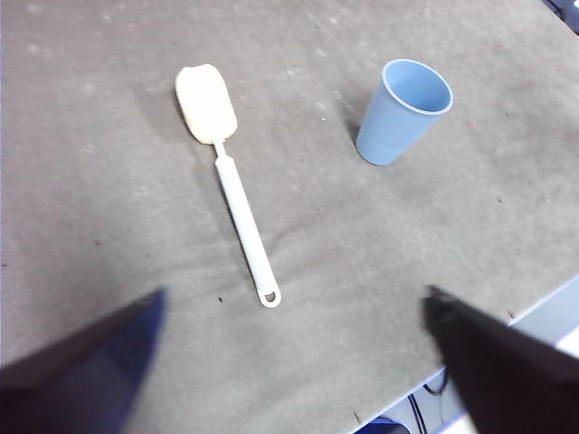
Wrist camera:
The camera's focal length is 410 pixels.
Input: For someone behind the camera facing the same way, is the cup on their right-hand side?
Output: yes
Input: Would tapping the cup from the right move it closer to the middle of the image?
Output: yes
